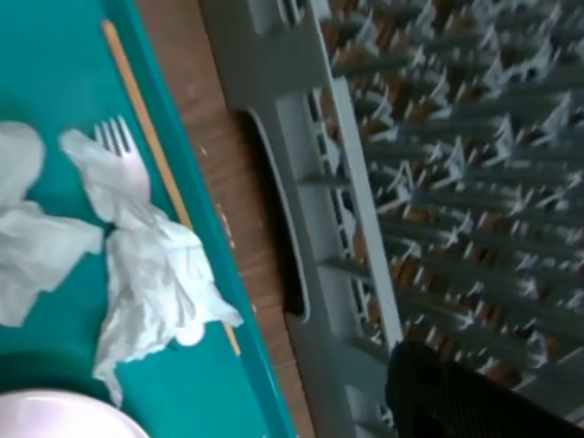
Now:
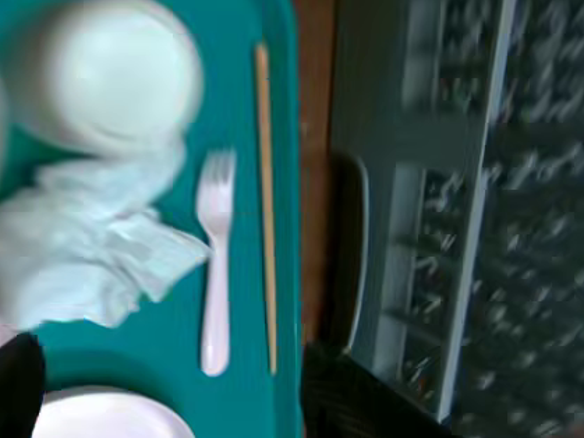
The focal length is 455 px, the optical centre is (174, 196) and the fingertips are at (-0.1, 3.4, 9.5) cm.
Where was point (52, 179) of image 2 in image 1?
out of view
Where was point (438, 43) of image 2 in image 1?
out of view
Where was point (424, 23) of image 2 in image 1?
out of view
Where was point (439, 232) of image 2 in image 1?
[329, 155]
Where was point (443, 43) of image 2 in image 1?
out of view
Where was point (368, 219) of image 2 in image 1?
[276, 166]
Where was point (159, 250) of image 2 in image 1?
[45, 240]
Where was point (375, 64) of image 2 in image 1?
[230, 7]
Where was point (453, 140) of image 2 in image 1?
[304, 52]
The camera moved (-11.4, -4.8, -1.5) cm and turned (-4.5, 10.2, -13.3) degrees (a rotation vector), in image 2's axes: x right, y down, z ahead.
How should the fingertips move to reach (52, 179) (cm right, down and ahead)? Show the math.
In image 1: out of view, so can't triangulate
Estimated depth ≈ 21.3 cm
Right of the camera = (x - centre x) × depth / focal length = (52 - 174) × 21.3 / 455 = -5.7 cm
Down from the camera = (y - centre y) × depth / focal length = (179 - 196) × 21.3 / 455 = -0.8 cm
From the fingertips = (right, down, depth) - fingertips = (-5.7, -0.8, 21.3) - (-0.1, 3.4, 9.5) = (-5.6, -4.2, 11.8) cm
Would closing now pinch that exact spot? no
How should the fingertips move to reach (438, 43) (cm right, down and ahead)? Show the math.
In image 1: out of view, so can't triangulate
Estimated depth ≈ 25.2 cm
Right of the camera ≈ 14.8 cm
Down from the camera ≈ -8.6 cm
From the fingertips = (right, down, depth) - fingertips = (14.8, -8.6, 25.2) - (-0.1, 3.4, 9.5) = (14.9, -12.0, 15.7) cm
Would closing now pinch that exact spot? no
